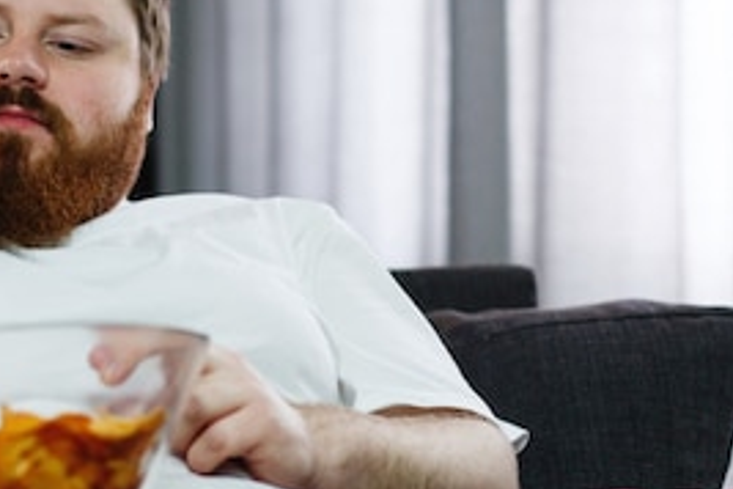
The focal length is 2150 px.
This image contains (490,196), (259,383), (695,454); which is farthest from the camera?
(490,196)

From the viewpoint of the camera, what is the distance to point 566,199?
8.09ft

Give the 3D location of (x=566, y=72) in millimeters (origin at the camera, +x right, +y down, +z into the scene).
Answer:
(227, -195, 2457)

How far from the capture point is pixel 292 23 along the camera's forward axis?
3236 mm

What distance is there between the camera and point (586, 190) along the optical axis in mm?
2441

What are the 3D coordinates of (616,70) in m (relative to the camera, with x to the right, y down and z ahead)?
(0.28, -0.19, 2.39)

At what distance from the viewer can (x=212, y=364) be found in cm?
145

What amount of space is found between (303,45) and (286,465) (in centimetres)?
180

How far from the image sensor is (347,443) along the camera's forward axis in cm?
151

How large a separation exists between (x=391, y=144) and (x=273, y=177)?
1.36ft

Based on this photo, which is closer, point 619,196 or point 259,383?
point 259,383

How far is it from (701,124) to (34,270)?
930mm

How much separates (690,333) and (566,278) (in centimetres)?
69

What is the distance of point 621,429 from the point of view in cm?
175

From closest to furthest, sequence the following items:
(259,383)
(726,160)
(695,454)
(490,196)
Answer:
(259,383) → (695,454) → (726,160) → (490,196)

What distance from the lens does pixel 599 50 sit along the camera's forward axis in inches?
94.7

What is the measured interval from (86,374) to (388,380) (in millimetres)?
450

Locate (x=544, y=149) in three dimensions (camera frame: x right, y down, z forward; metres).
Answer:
(0.21, -0.11, 2.51)

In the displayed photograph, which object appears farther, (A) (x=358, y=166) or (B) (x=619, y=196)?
(A) (x=358, y=166)

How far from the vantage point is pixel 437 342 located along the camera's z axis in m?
1.71

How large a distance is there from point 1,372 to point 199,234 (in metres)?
0.53

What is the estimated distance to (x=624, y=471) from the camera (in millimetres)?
1748
